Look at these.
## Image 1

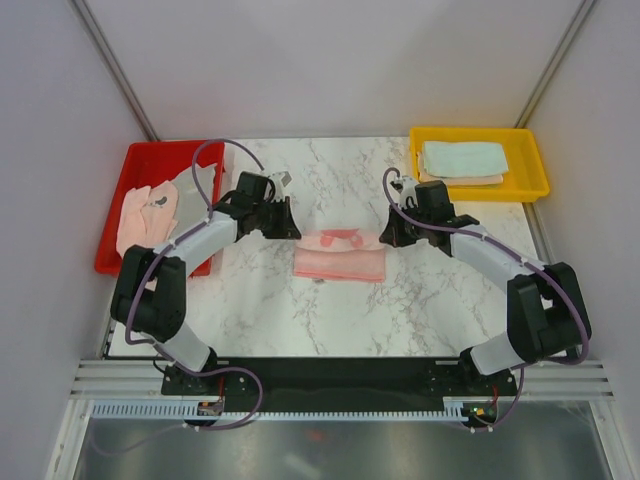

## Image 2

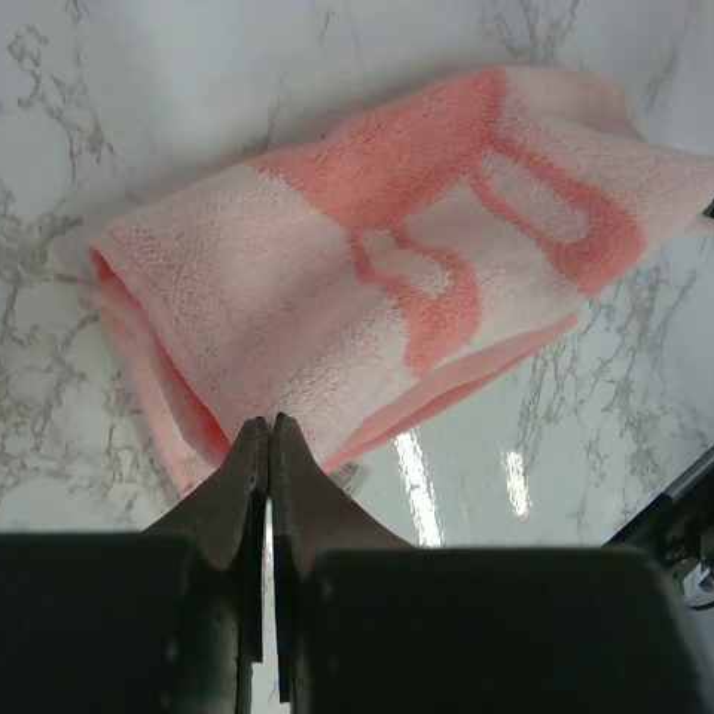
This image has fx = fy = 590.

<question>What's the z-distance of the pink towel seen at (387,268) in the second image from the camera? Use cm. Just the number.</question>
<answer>19.4</answer>
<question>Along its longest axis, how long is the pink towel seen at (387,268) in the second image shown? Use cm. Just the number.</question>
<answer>22.1</answer>
